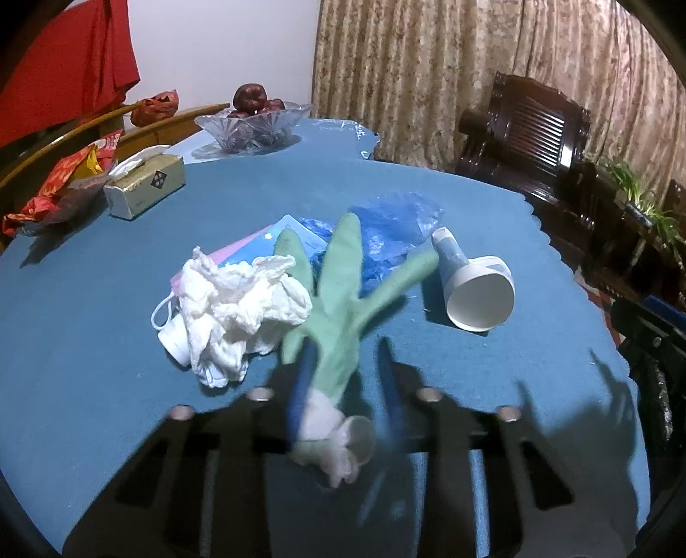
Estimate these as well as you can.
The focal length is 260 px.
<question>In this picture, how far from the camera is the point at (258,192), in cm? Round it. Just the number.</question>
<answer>32</answer>
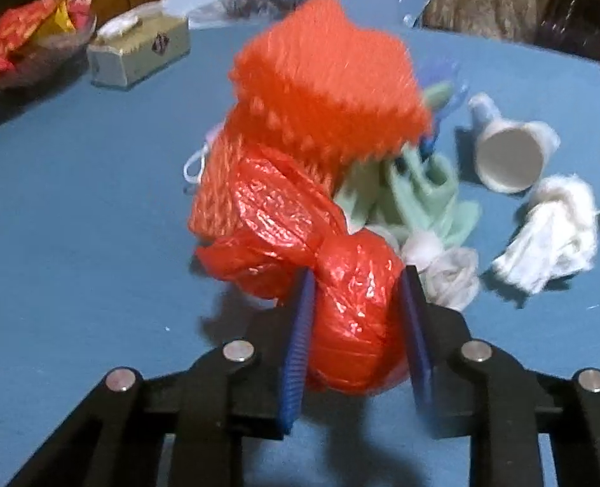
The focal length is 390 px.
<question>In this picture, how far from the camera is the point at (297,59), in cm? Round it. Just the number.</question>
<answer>17</answer>
